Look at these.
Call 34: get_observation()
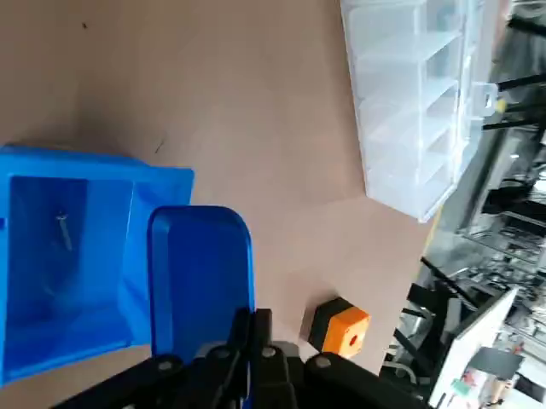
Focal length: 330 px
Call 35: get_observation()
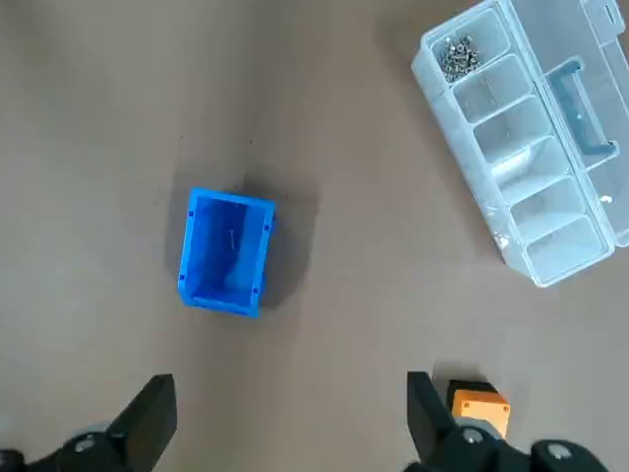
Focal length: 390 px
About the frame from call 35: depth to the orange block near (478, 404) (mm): 566
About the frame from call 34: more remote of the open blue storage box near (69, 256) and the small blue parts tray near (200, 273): open blue storage box
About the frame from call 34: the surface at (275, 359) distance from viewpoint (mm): 103
